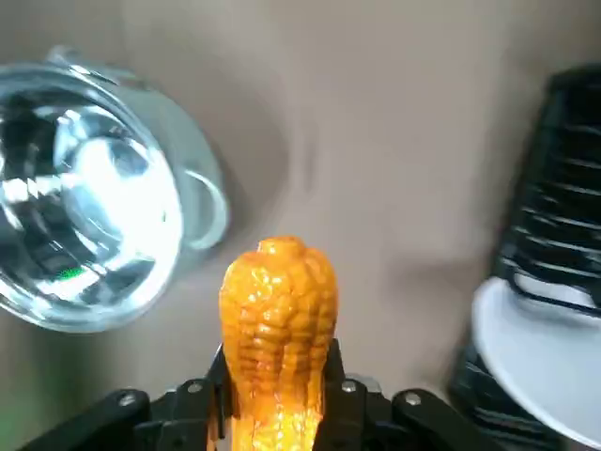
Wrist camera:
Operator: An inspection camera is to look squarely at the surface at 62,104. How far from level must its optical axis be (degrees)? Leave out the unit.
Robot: 37
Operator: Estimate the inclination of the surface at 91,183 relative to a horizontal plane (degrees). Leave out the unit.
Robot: 4
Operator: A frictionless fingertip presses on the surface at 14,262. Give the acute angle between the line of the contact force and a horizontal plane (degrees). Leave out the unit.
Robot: 24
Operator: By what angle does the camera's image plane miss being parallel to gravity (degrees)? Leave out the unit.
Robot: 75
